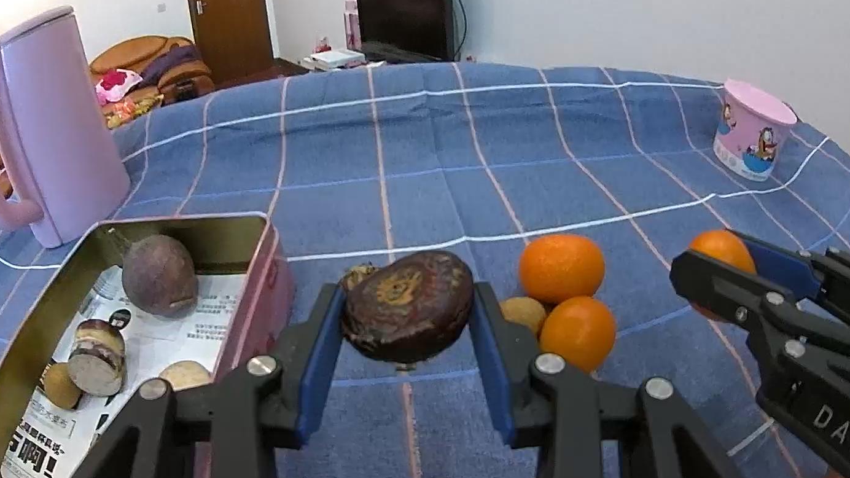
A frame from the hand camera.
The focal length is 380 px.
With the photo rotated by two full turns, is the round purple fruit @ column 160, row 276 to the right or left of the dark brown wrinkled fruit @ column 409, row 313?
Left.
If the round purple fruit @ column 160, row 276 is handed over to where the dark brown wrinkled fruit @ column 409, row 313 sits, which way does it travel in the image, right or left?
Right.
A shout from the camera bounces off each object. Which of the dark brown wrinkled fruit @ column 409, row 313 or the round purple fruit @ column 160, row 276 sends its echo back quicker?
The dark brown wrinkled fruit.
